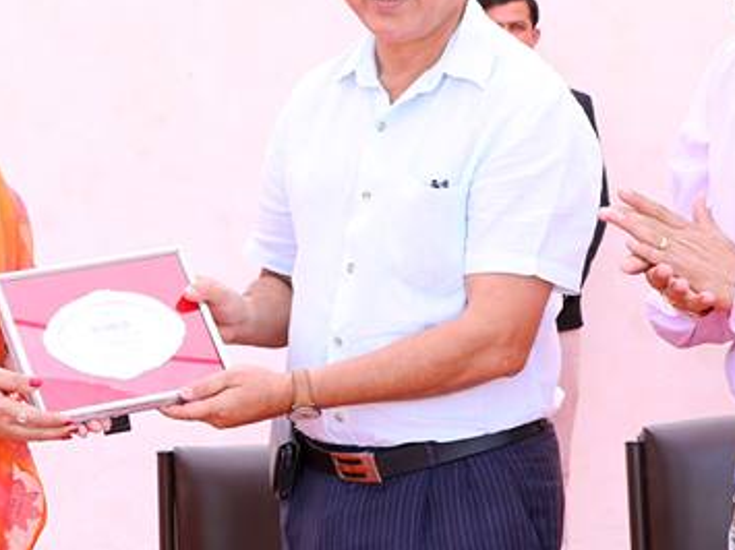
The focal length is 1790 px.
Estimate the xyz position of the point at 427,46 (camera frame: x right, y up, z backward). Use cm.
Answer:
(8, 30, -237)

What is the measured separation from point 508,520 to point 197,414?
0.41m

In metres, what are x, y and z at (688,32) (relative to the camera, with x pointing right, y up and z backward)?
(0.89, 0.68, -5.10)

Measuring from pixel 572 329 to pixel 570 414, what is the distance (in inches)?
10.7

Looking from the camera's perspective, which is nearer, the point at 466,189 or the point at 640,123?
the point at 466,189

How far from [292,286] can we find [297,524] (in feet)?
1.16

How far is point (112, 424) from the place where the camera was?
7.51 feet

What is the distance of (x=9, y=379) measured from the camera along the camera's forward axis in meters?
2.19

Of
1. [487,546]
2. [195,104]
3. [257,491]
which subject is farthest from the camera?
[195,104]

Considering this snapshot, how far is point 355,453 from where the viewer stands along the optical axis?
231cm

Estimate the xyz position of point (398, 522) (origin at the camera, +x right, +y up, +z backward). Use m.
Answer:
(0.04, -0.31, -2.28)

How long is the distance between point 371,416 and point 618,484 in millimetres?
2967

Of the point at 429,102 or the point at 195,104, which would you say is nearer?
the point at 429,102

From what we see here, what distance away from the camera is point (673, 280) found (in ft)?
7.54

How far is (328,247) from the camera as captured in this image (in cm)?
238

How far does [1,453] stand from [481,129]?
0.77 metres

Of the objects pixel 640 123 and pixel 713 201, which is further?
pixel 640 123

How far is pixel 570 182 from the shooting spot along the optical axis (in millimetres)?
2314

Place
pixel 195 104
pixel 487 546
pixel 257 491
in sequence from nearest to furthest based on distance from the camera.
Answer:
1. pixel 487 546
2. pixel 257 491
3. pixel 195 104

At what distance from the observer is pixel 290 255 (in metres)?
2.63

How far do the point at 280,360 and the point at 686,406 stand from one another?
1.15 m

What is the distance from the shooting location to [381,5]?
2.30 m

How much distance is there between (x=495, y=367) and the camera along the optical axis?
88.9 inches
